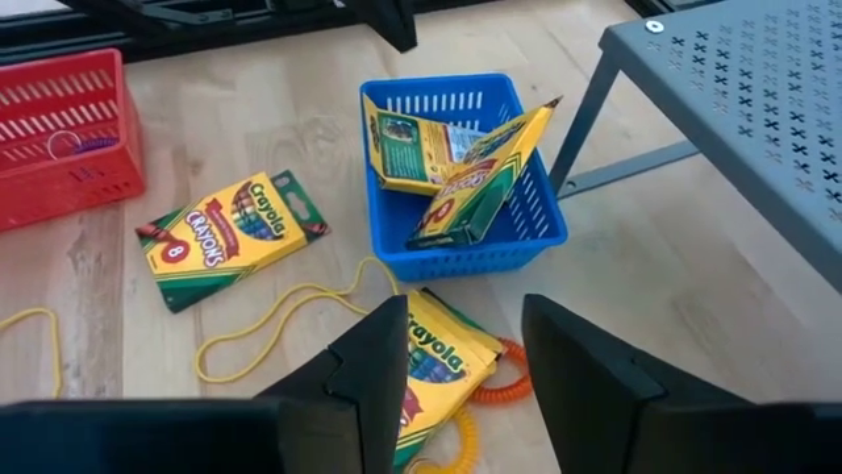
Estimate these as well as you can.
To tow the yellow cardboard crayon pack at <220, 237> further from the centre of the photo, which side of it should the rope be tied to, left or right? left
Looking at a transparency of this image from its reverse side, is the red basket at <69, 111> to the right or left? right
